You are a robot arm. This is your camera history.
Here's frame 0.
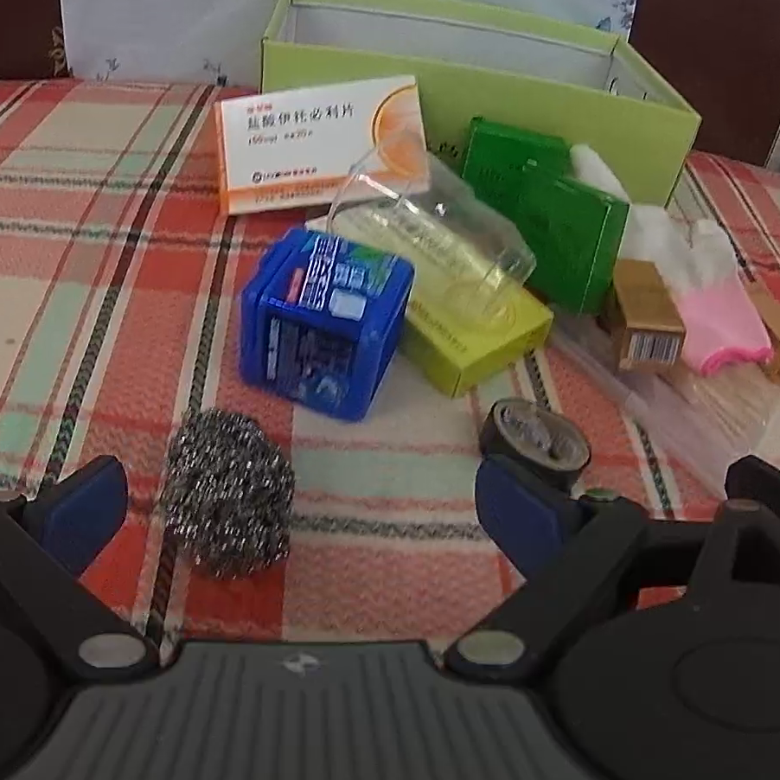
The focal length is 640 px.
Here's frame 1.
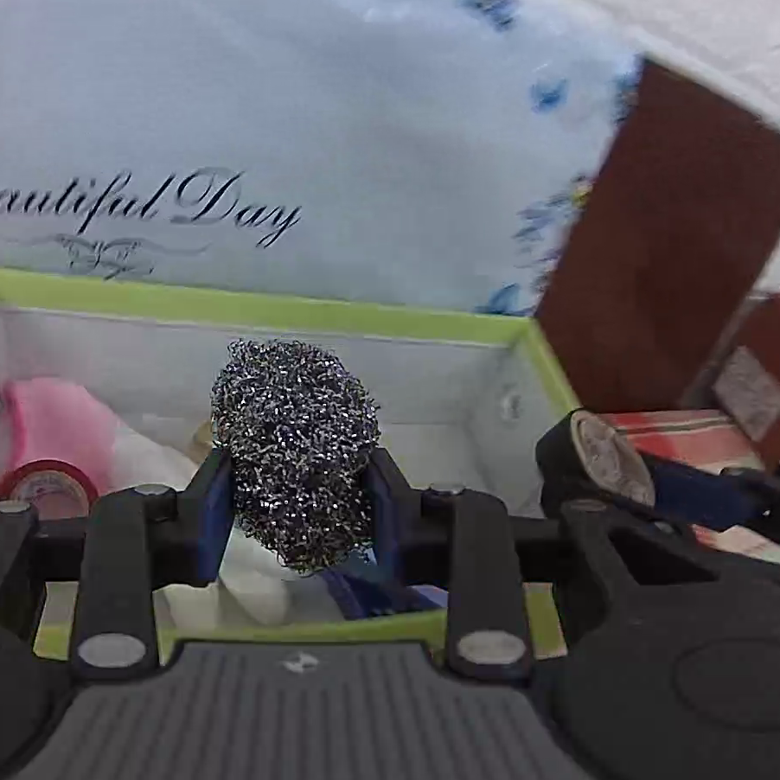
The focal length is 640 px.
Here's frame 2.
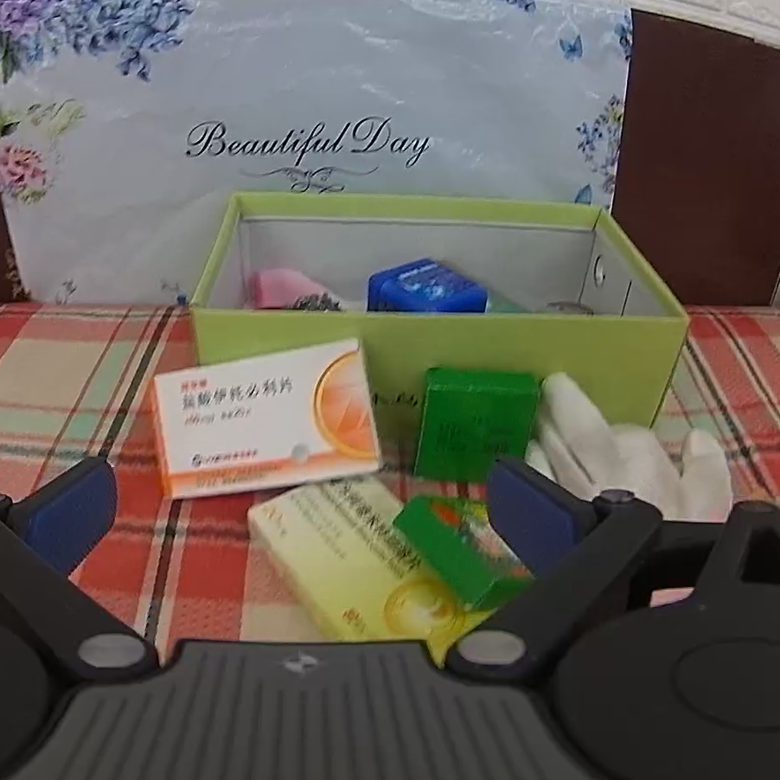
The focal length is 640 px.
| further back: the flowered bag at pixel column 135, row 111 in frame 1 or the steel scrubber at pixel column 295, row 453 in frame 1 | the flowered bag |
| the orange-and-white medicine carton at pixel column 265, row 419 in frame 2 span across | 6.6 cm |
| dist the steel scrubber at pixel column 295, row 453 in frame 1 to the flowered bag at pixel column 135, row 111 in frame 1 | 15.8 cm |
